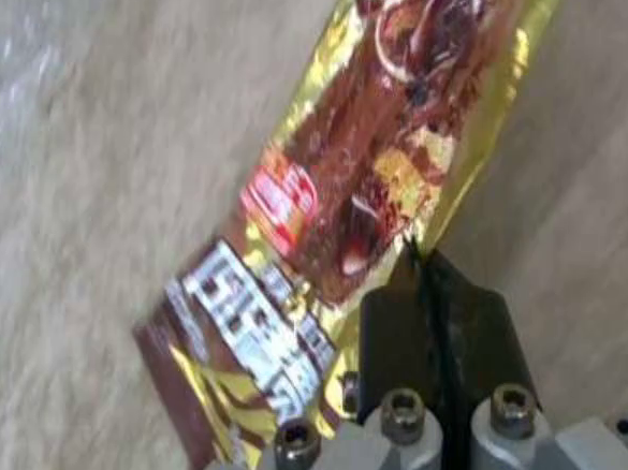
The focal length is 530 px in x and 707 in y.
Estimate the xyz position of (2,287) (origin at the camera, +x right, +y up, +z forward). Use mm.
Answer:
(-118, -16, 214)

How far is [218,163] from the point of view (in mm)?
189

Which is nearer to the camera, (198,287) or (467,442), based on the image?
(467,442)

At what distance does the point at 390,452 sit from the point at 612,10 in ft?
0.404

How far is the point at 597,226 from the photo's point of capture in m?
0.131

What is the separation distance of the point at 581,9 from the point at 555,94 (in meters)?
0.022

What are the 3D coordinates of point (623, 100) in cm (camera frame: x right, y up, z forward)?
(8.5, 2.8, 13.7)

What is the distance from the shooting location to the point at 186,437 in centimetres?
16.6

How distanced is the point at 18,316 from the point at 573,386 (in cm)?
19.3

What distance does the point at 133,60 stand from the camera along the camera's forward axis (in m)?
0.217

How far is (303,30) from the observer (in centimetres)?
18.8

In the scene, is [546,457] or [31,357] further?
[31,357]

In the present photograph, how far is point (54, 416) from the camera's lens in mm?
188

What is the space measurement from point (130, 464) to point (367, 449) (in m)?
0.116

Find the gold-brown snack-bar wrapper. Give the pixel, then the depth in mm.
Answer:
(375, 136), 138 mm

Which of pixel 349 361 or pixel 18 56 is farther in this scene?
pixel 18 56

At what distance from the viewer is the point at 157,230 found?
0.192 metres

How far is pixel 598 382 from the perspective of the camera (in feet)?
0.400
